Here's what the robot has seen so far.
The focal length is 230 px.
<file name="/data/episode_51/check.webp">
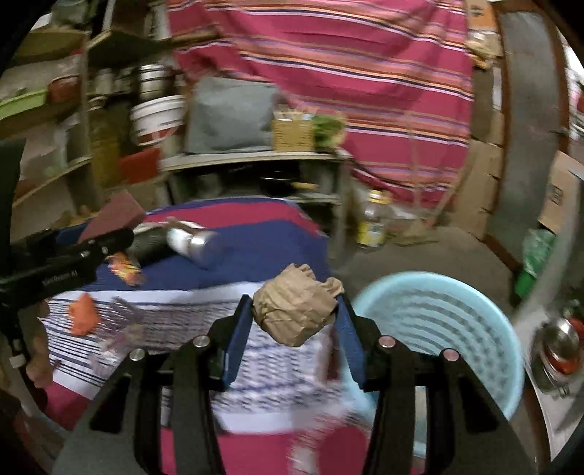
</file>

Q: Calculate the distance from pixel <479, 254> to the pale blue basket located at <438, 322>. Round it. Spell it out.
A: one hundred twenty-nine centimetres
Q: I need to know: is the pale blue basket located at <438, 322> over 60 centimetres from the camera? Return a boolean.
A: false
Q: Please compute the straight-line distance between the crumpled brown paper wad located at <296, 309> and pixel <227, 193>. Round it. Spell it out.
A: ninety-nine centimetres
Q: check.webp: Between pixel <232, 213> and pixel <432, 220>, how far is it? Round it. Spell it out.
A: one hundred thirty-seven centimetres
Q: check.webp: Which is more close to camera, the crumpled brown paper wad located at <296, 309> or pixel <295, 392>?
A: the crumpled brown paper wad located at <296, 309>
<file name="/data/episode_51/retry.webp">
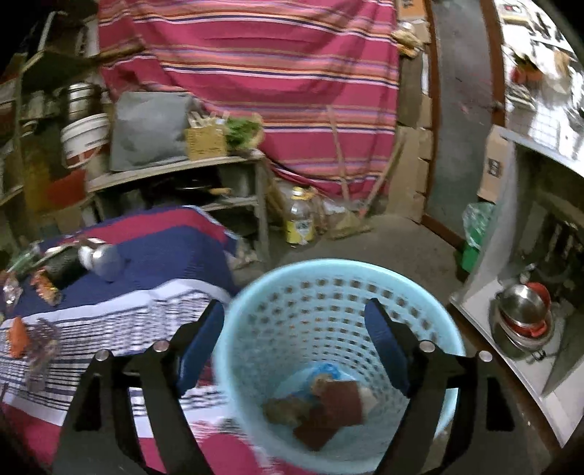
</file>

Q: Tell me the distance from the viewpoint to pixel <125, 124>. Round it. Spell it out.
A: sixty-six centimetres
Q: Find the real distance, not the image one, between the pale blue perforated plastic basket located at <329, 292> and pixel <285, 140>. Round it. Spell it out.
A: one hundred twelve centimetres
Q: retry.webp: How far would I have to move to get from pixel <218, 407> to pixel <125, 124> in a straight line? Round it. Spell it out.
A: one hundred five centimetres
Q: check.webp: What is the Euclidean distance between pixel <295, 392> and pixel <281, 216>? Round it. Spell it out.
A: thirty-five centimetres
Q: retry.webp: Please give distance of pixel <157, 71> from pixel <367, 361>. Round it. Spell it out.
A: one hundred forty-three centimetres
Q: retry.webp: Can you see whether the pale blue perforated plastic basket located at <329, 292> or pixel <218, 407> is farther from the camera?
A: the pale blue perforated plastic basket located at <329, 292>
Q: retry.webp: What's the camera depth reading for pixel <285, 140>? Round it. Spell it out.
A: one hundred twenty-one centimetres
